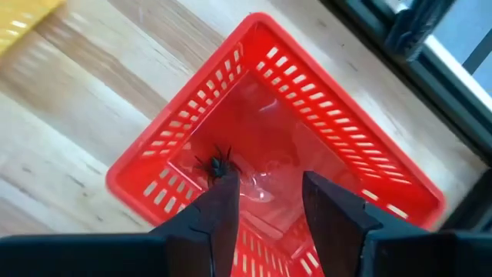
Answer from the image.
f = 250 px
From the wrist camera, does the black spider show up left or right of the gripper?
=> Left.
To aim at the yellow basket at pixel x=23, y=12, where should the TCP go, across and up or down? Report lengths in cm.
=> Left by 14.9 cm; up by 7.5 cm.
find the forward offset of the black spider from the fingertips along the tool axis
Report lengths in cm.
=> 6.4 cm.
